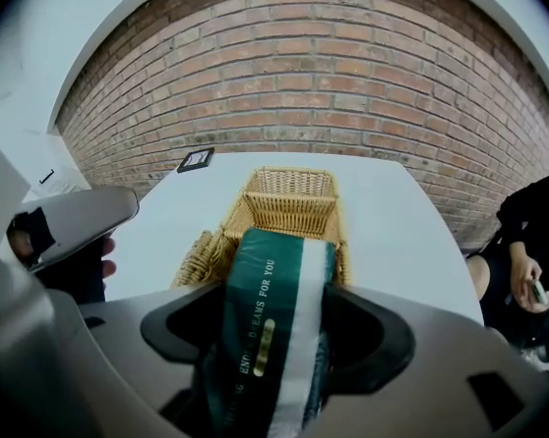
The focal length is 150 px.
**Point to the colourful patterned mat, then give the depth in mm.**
not in view

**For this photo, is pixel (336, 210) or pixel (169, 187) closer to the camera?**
pixel (336, 210)

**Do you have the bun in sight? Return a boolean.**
false

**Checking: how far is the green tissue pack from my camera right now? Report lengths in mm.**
87 mm

